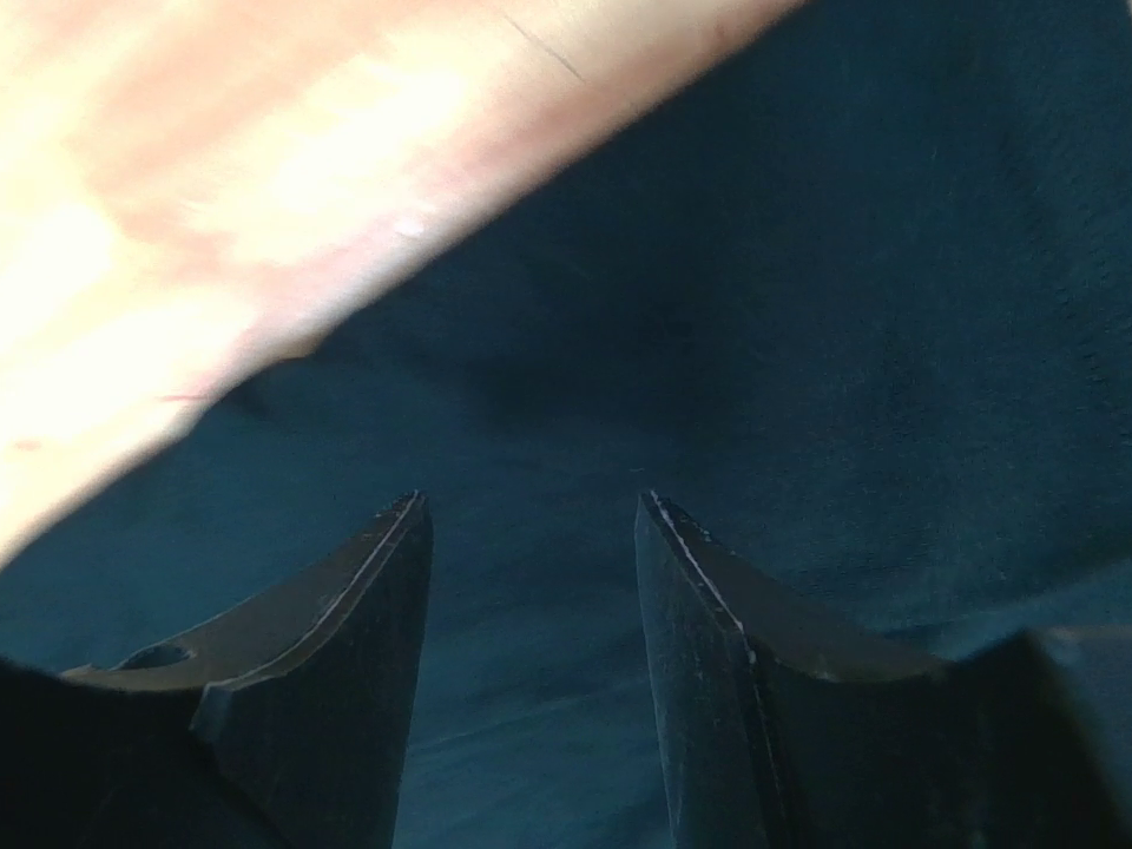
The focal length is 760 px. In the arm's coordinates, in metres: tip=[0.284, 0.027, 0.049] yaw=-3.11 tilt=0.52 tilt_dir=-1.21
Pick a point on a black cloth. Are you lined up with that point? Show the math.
Black cloth: pixel (860, 314)
Spot straight below the gripper: (561, 431)
Offset right in the image ≈ 0.064 m
Offset up in the image ≈ 0.032 m
Image right, in the arm's axes = (cos(yaw), sin(yaw)) = (cos(-3.11), sin(-3.11)) = (-1.000, -0.032)
Image up, in the arm's axes = (-sin(yaw), cos(yaw)) = (0.032, -1.000)
Move = offset right · image right + offset up · image up = 0.064 · (-1.000, -0.032) + 0.032 · (0.032, -1.000) = (-0.063, -0.034) m
New position = tip + move = (0.284, 0.027) + (-0.063, -0.034) = (0.221, -0.007) m
Distance to move = √((-0.063)² + (-0.034)²) = 0.072 m
Lined up (within 0.02 m)? 0.072 ≥ 0.02, so no
